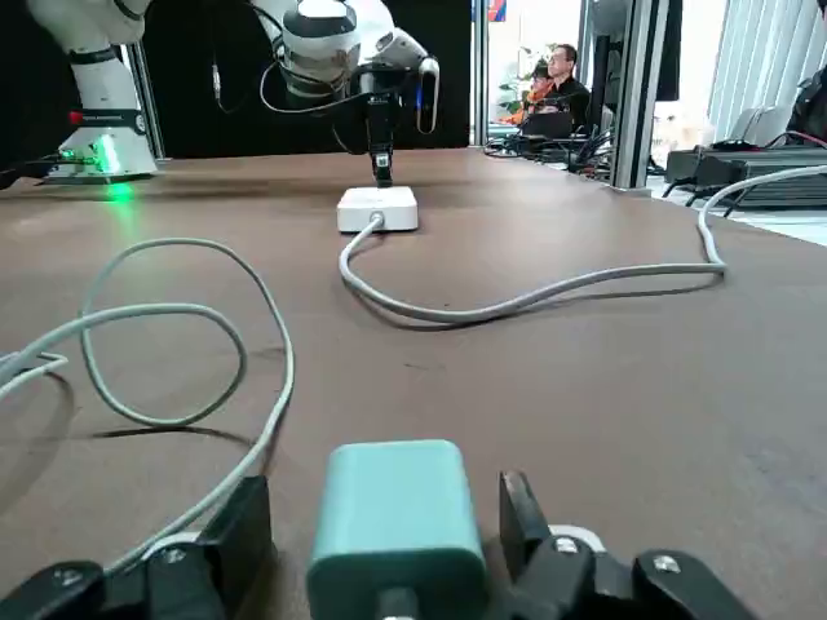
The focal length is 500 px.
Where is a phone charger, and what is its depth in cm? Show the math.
Location: (398, 516)
Edge pixels: (317, 529), (478, 529)
Size in the image = 478 − 317 = 161 px
True size ≈ 3.9 cm
Distance from the camera = focal length × true size ÷ size in the image = 500 × 3.9 ÷ 161 = 12.1 cm
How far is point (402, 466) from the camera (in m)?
0.140
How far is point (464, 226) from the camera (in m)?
0.561
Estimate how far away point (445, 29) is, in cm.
167.8
